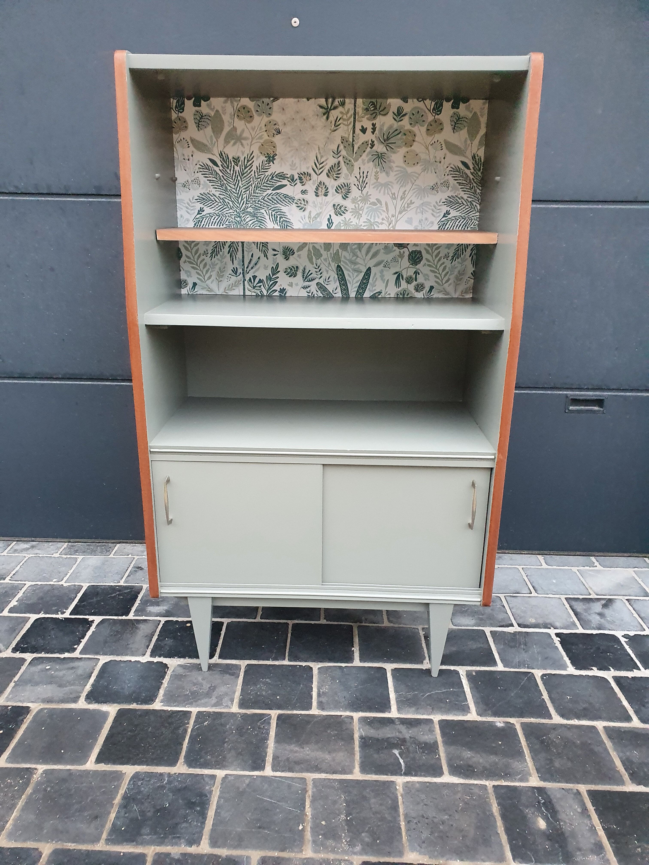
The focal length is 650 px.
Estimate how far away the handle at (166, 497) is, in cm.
133.0
